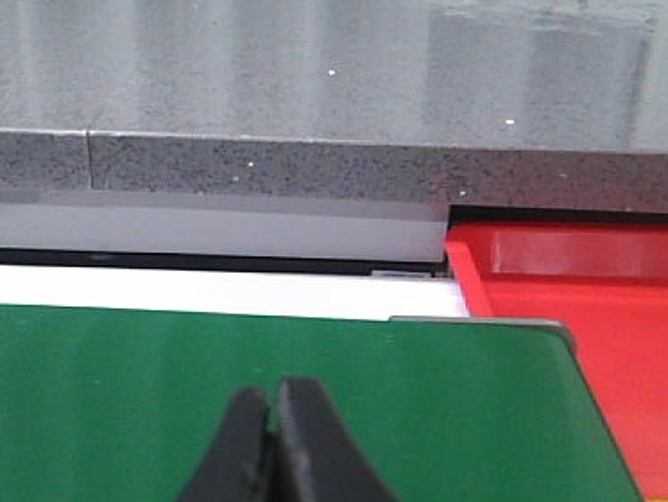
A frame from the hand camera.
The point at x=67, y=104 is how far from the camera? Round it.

Around 0.56 meters

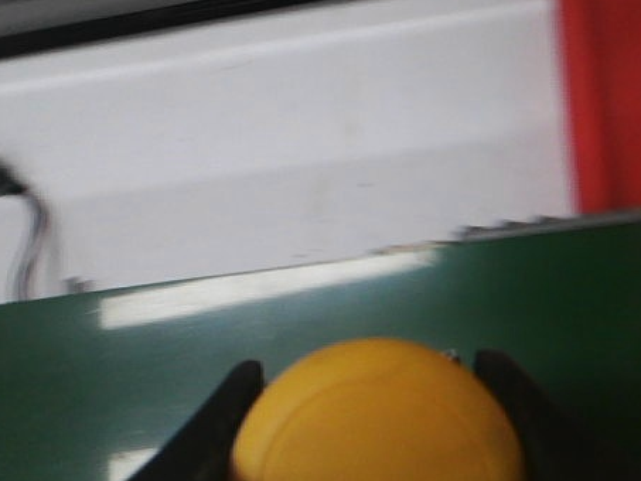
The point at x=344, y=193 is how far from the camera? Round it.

Around 0.36 meters

